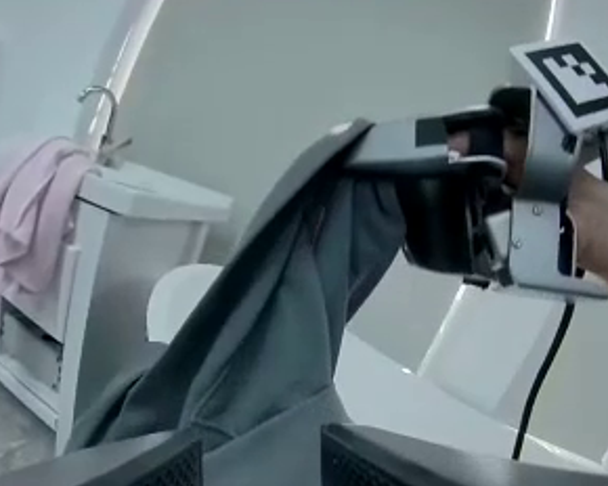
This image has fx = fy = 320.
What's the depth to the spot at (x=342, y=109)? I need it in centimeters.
106.1 centimeters

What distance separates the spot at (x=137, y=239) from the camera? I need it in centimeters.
61.9 centimeters

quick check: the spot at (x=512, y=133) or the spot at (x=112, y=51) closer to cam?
the spot at (x=512, y=133)

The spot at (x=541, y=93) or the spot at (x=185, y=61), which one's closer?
the spot at (x=541, y=93)

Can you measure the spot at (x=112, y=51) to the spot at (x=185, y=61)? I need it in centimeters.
32.7 centimeters

